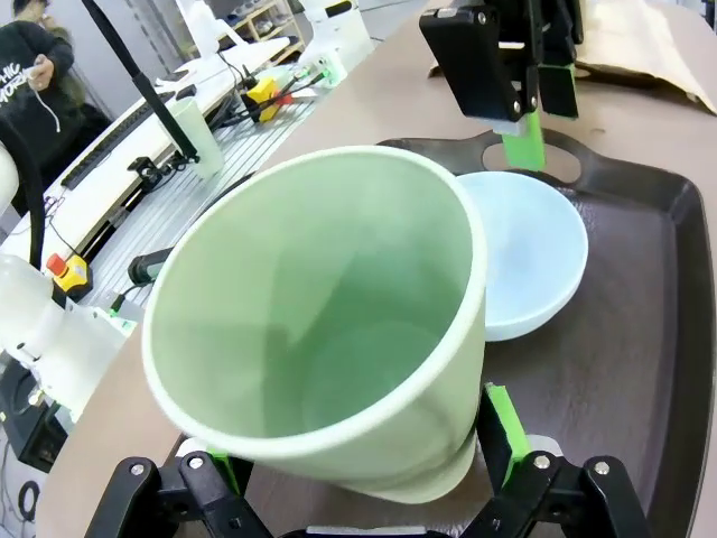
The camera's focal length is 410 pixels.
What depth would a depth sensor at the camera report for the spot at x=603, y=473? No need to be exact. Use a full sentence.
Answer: The spot at x=603, y=473 appears at a camera distance of 81 mm.
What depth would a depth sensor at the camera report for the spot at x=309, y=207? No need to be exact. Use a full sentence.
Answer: The spot at x=309, y=207 appears at a camera distance of 122 mm.
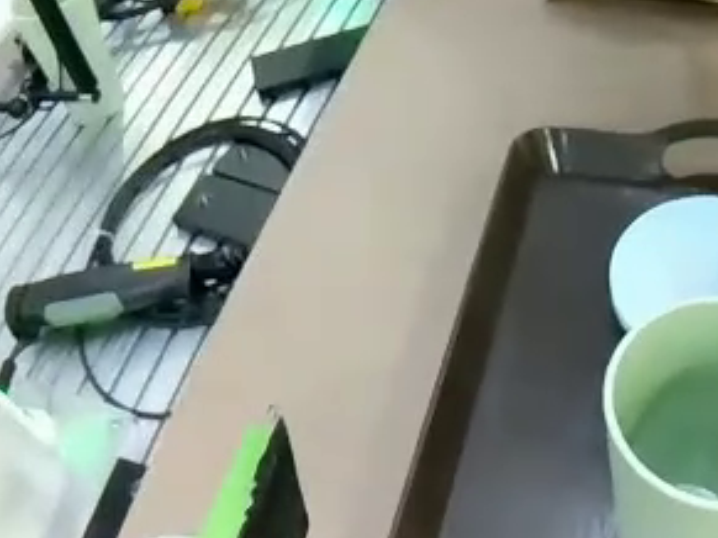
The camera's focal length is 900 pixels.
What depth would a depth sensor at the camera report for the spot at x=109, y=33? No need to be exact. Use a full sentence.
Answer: The spot at x=109, y=33 appears at a camera distance of 1059 mm.
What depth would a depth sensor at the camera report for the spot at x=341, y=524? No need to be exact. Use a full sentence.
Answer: The spot at x=341, y=524 appears at a camera distance of 477 mm.
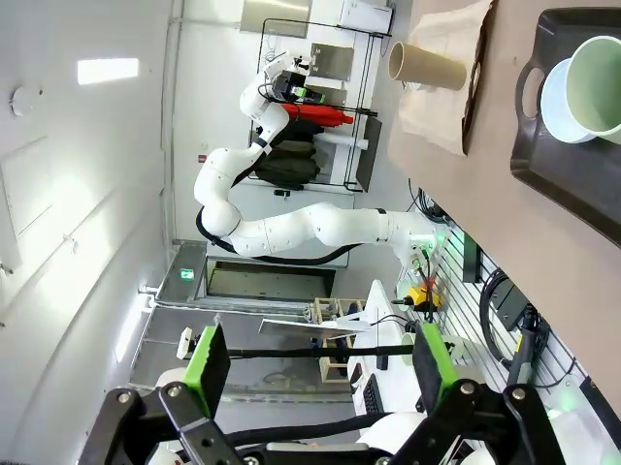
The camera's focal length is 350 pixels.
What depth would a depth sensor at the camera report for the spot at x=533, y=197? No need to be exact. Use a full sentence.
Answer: The spot at x=533, y=197 appears at a camera distance of 480 mm.
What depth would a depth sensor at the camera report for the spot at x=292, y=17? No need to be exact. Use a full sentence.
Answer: The spot at x=292, y=17 appears at a camera distance of 3433 mm.
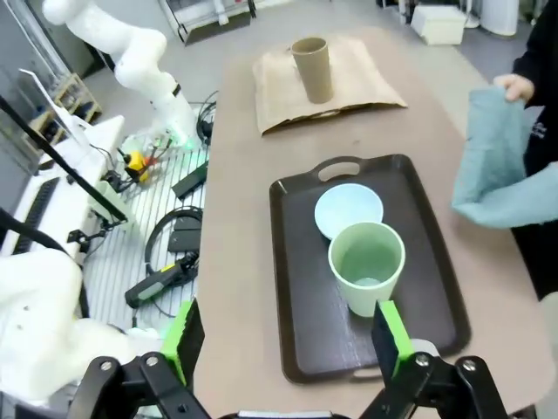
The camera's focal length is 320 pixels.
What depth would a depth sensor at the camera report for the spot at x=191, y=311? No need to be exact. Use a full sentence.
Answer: The spot at x=191, y=311 appears at a camera distance of 125 mm.
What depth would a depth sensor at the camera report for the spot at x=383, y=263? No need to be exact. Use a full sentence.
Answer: The spot at x=383, y=263 appears at a camera distance of 426 mm.
